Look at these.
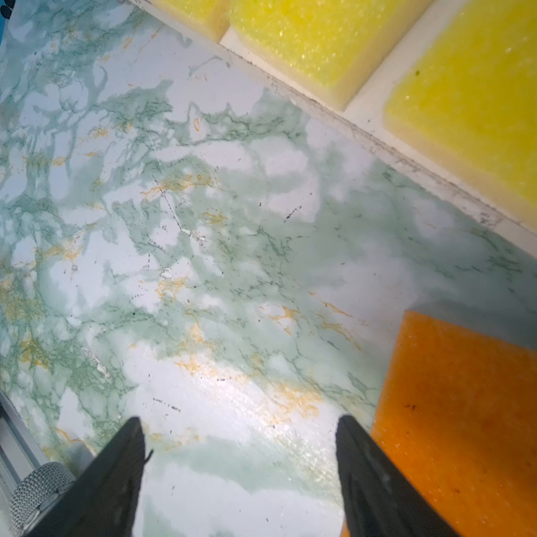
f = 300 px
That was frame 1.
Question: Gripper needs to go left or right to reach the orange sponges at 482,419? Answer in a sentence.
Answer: I'm going with right.

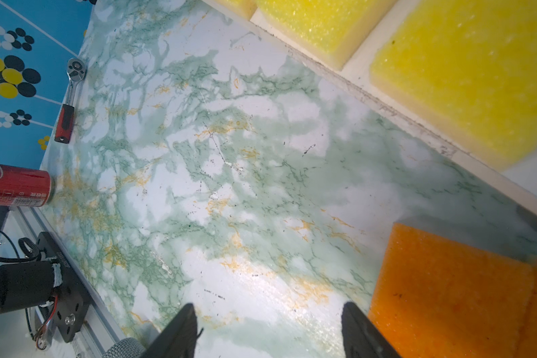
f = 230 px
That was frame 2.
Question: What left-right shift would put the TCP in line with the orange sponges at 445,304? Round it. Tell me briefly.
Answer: About 0.10 m to the right, I think.

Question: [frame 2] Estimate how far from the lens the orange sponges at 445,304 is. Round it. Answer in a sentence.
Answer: Its depth is about 0.13 m.

